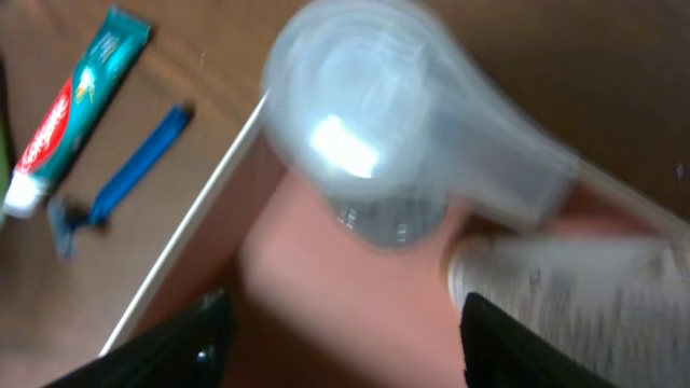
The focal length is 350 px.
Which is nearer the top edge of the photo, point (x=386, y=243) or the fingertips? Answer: point (x=386, y=243)
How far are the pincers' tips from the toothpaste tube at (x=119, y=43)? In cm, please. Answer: 23.7
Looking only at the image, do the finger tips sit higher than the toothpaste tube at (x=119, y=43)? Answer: no
